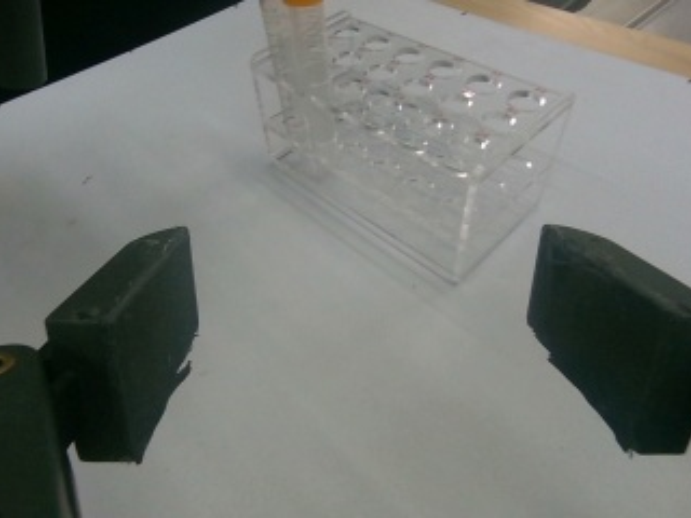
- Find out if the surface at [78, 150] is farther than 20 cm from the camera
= yes
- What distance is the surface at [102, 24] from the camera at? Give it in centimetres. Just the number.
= 61.6
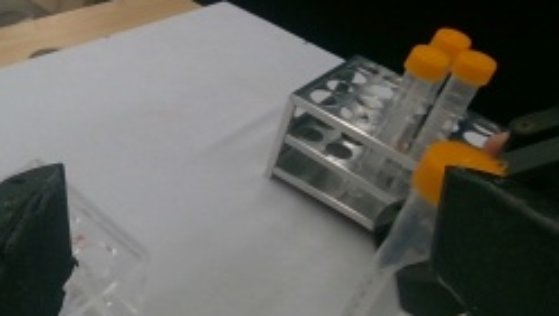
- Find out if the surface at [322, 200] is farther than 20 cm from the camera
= yes
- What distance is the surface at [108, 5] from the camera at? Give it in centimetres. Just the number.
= 59.4
